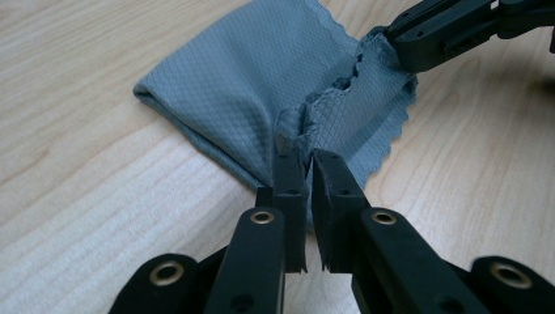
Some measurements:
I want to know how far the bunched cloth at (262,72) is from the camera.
14.0 centimeters
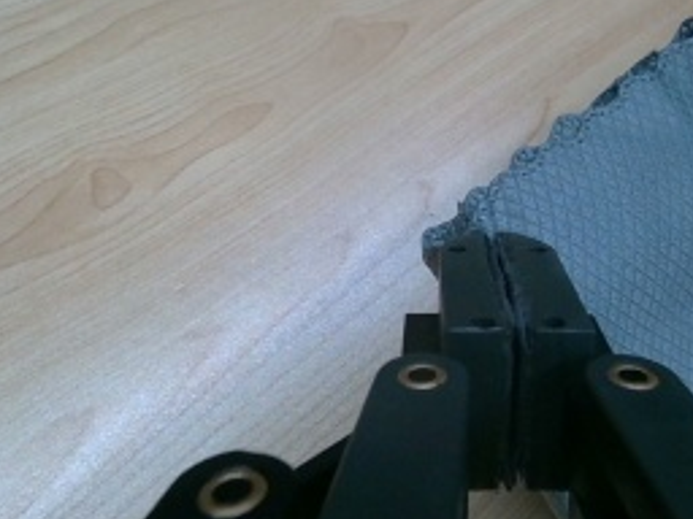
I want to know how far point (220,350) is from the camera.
16.7 centimeters
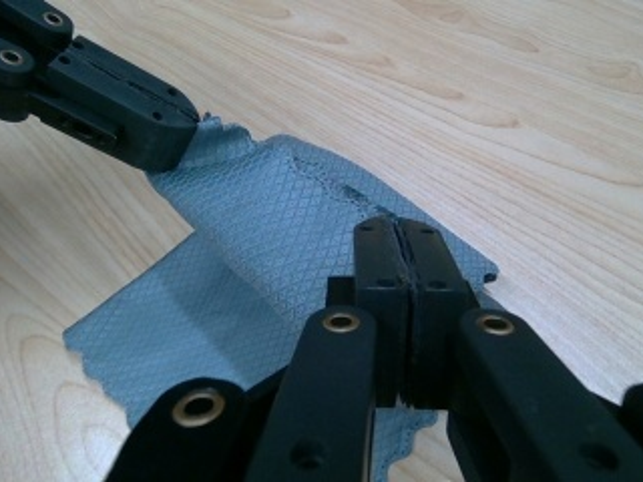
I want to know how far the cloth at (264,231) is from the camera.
11.7 centimeters
